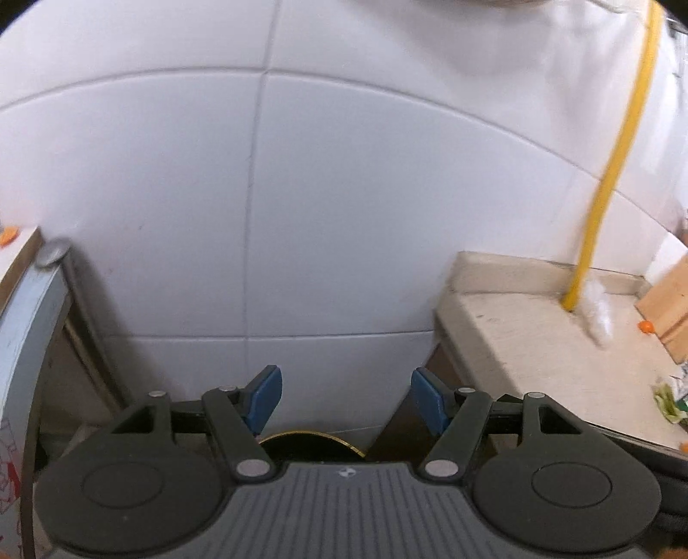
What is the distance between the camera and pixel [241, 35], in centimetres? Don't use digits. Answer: Fourteen centimetres
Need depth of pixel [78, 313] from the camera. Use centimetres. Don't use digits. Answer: Twenty-one centimetres
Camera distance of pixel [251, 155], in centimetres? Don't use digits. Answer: Twenty centimetres
